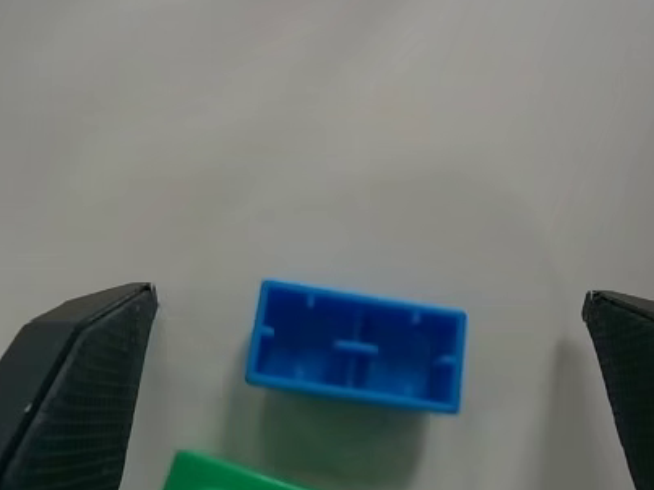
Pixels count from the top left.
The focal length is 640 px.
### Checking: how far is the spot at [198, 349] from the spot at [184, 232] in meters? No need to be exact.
about 0.02 m

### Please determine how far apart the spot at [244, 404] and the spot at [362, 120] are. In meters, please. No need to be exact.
about 0.06 m

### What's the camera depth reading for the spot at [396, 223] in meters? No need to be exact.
about 0.12 m

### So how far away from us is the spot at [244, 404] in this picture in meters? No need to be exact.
about 0.10 m

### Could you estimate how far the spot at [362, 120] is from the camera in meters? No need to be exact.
about 0.12 m

